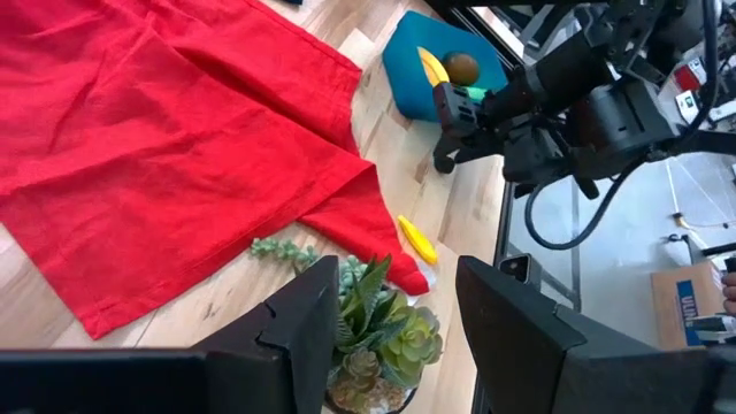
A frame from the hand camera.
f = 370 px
3D distance between point (x=112, y=389) and point (x=687, y=363) (cm): 5.9
point (x=527, y=334) depth value (cm): 6.9
real distance point (x=602, y=91) to point (x=367, y=131) (cm): 24.3
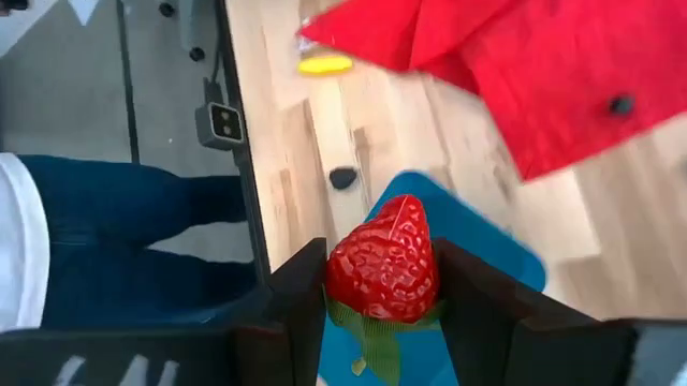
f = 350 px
3D distance between the strawberry near (x=383, y=263) and point (x=512, y=56) (cm): 26.8
the strawberry near (x=383, y=263) depth value (cm): 8.5
real distance point (x=448, y=338) to point (x=567, y=268) (cm): 23.2
